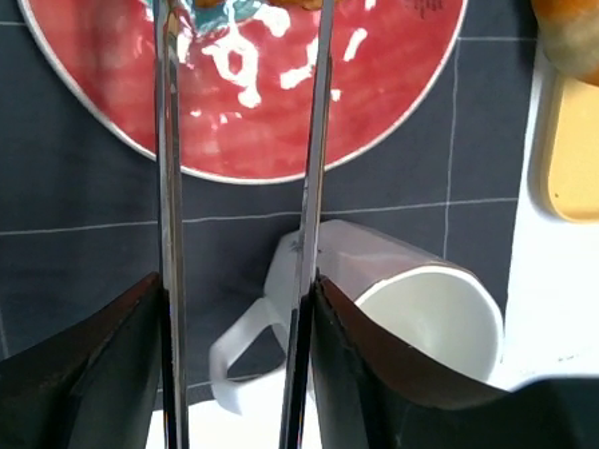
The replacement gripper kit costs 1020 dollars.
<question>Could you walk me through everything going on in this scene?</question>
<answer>A gripper with two long, thin metallic fingers reaches over a dark surface marked with pale grid lines. A glossy red plate with a light rim sits near the top, with something partly visible on it, and a white mug lies on its side toward the bottom. At the right edge there is a rounded orange and tan object and part of a yellow item on a white surface.</answer>
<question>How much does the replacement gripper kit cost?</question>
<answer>1020 dollars</answer>
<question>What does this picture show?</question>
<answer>It shows a gripper's two slim metal fingers above a dark gridded surface with a red plate and a tipped-over white mug.</answer>
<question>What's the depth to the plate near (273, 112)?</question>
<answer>About 26.5 centimetres</answer>
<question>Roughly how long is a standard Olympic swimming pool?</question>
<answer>50 metres</answer>
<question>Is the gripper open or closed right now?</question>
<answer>It is open.</answer>
